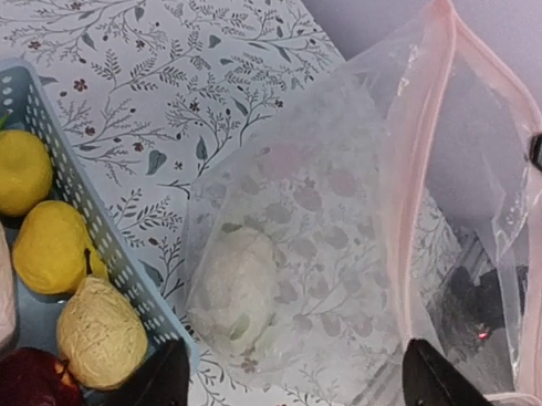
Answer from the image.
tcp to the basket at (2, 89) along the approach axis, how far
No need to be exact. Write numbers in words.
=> eight inches
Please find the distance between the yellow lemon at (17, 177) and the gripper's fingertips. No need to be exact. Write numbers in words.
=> eleven inches
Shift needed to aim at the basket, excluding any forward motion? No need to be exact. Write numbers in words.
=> left: ten inches, up: two inches
